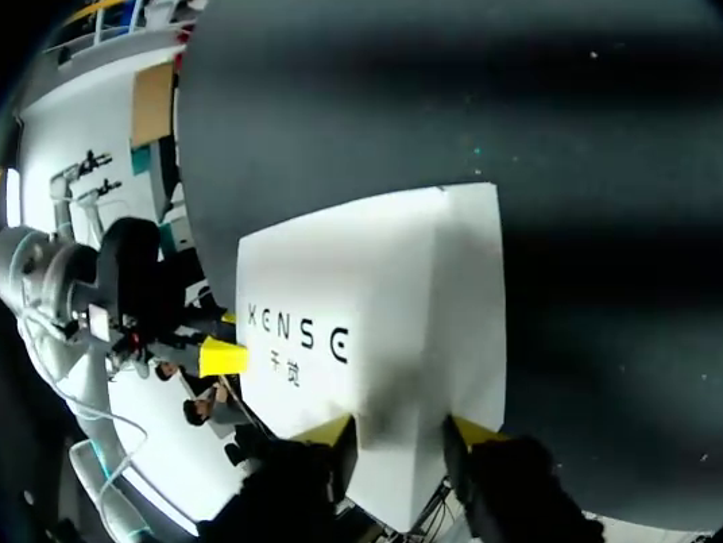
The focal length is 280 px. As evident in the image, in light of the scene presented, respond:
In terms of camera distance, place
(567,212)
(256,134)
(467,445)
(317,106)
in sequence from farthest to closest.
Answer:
1. (256,134)
2. (317,106)
3. (567,212)
4. (467,445)

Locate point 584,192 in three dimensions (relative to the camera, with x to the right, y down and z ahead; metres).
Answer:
(0.086, -0.035, 0.083)

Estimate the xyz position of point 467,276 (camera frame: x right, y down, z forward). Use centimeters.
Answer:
(3.7, 0.1, 9.5)

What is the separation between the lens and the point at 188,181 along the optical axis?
0.54 meters

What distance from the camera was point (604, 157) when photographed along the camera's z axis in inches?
2.84

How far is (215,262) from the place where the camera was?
0.52 metres

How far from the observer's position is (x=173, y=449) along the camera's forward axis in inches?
84.50

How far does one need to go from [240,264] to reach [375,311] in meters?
0.17

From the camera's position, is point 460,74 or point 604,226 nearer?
point 604,226

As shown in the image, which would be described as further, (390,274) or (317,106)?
(317,106)

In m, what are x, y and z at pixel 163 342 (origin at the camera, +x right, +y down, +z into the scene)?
(-0.157, 0.048, 0.177)

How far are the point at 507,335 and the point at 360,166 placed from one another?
0.13m

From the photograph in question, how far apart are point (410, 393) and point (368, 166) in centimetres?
12.9

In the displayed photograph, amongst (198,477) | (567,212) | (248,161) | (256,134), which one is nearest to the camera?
(567,212)

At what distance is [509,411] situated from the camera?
14.0 cm

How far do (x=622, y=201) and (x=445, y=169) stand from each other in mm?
83

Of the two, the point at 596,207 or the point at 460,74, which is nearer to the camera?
the point at 596,207

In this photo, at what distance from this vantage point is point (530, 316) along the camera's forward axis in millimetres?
117

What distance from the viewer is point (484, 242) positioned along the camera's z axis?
0.360ft

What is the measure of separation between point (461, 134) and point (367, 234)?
6.7 centimetres

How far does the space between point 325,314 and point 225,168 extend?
12.35 inches

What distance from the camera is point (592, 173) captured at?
0.08m

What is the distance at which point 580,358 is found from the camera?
0.330 ft
